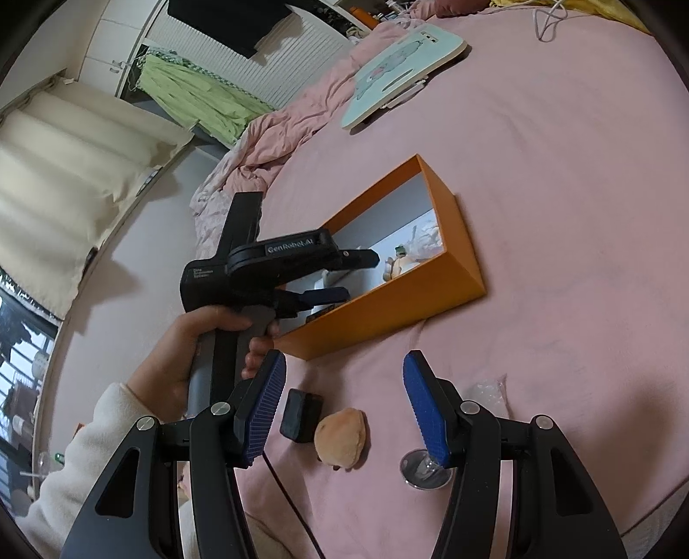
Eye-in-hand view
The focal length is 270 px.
Say the depth of point (558, 331).
[a] 12.7cm
[b] 8.5cm
[c] 27.9cm
[d] 18.8cm

[a] 12.7cm

Compute the depth of point (249, 329) in camera coordinates.
[a] 57.8cm
[b] 20.2cm
[c] 34.2cm

[b] 20.2cm

What's the distance from my viewpoint to point (409, 133)?
[a] 38.9cm
[b] 59.7cm

[a] 38.9cm

Identify the one closer to the camera: point (158, 243) or point (423, 453).
[a] point (423, 453)
[b] point (158, 243)

[a] point (423, 453)

What's the camera depth reading for point (385, 80)?
[a] 18.1cm
[b] 31.3cm
[c] 54.1cm

[c] 54.1cm

Straight-line distance, point (409, 133) to point (385, 80)?
[a] 17.1cm
[b] 30.7cm
[c] 9.5cm
[d] 55.1cm

[b] 30.7cm

